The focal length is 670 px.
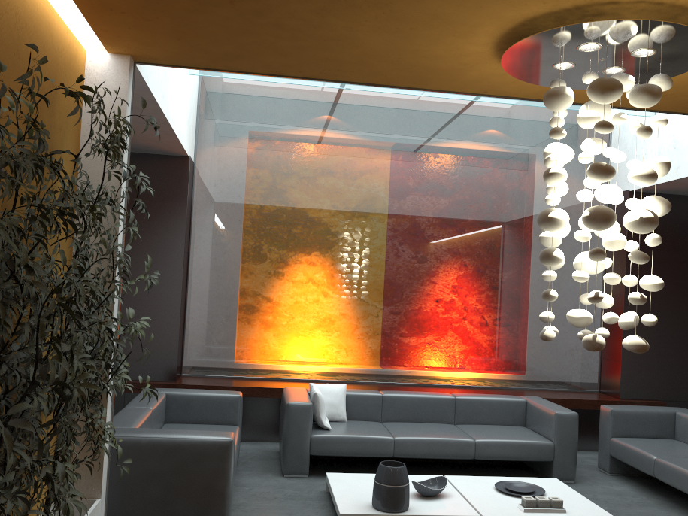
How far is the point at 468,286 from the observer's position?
26.0ft

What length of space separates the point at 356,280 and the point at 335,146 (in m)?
1.58

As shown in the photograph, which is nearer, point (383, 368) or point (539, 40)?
point (539, 40)

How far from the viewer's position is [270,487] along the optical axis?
553 centimetres

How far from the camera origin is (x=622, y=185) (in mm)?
7885

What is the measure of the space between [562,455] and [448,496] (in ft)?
5.35

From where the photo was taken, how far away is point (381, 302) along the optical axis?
7.80 meters

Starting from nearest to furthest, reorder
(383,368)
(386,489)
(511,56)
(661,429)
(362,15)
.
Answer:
1. (362,15)
2. (511,56)
3. (386,489)
4. (661,429)
5. (383,368)

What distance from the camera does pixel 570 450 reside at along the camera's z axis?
616 cm

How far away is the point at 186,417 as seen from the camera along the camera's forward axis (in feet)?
19.8

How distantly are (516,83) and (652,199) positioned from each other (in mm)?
1218

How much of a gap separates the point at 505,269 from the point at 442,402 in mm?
2063

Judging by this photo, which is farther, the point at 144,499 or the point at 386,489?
the point at 386,489

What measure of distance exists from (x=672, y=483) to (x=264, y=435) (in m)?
3.92

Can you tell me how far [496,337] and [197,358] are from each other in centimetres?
351

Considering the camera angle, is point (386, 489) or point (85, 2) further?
point (386, 489)

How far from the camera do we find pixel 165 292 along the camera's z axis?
7.04m

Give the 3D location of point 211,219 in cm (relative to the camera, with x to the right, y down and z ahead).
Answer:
(-151, -44, 760)

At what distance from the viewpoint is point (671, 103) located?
4.31 metres

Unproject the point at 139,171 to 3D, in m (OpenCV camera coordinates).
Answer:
(-2.16, -0.92, 7.05)

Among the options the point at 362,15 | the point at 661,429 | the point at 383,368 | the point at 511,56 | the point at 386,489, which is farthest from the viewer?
the point at 383,368

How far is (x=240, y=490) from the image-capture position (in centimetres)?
542

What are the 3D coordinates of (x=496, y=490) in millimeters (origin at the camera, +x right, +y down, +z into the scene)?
(1219, 1859, 5299)
